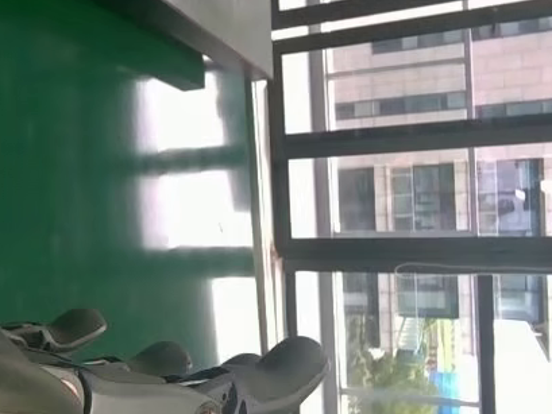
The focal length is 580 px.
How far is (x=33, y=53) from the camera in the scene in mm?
349

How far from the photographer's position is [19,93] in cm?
33.8

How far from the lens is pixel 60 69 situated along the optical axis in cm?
37.6

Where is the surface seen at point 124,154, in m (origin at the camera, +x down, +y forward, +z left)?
(-0.043, 0.459, 0.123)

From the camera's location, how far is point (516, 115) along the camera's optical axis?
2.380 m

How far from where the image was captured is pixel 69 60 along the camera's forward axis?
38.5 centimetres

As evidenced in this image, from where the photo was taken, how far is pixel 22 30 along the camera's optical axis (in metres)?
0.338

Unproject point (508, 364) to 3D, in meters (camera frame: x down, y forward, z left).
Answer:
(0.637, 2.542, -0.913)

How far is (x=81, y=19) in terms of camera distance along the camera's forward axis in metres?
0.397

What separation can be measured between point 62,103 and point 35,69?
34 mm

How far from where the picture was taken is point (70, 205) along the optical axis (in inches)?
15.41

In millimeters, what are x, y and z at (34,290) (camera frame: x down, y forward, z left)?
(54, 355, 156)

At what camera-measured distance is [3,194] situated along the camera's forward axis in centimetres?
32.6
